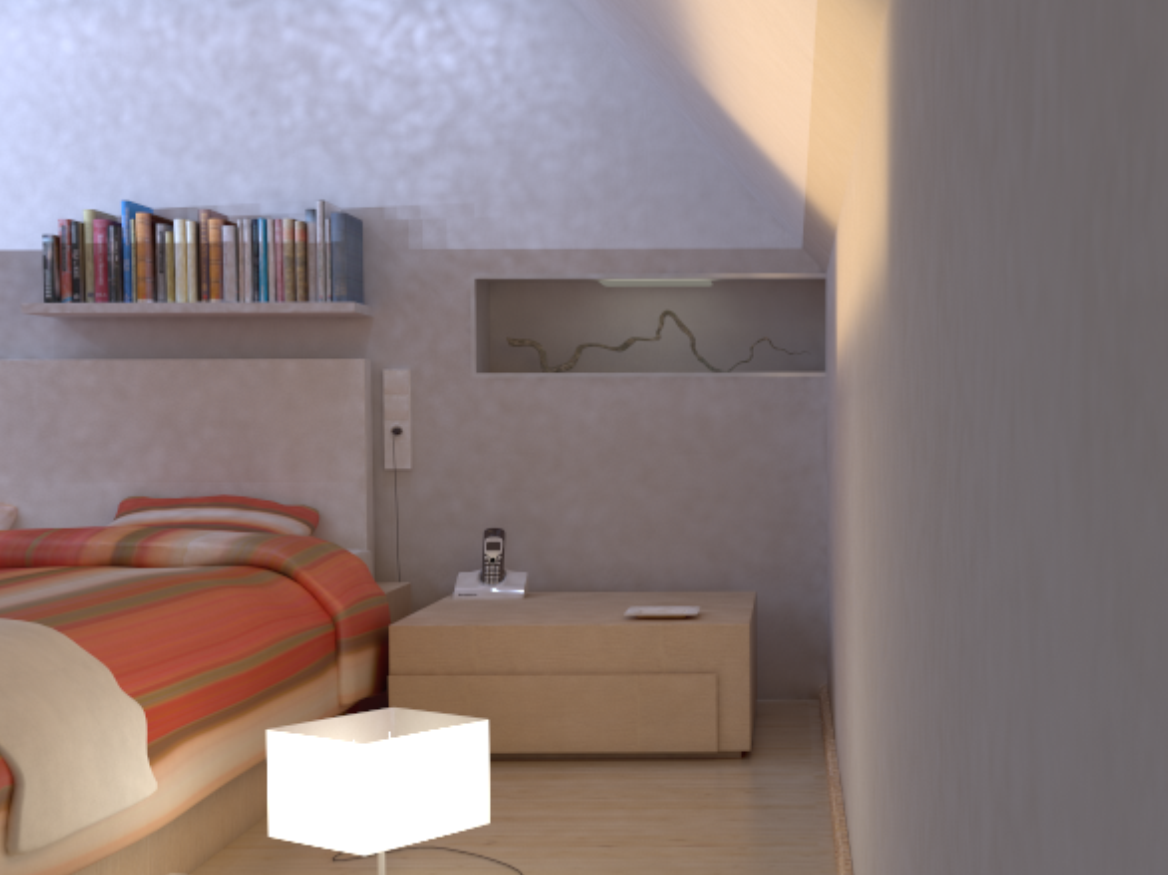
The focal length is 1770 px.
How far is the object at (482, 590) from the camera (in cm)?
492.2
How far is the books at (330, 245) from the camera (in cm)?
497.4
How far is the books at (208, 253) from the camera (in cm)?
496.7
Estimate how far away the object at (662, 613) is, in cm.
437.7
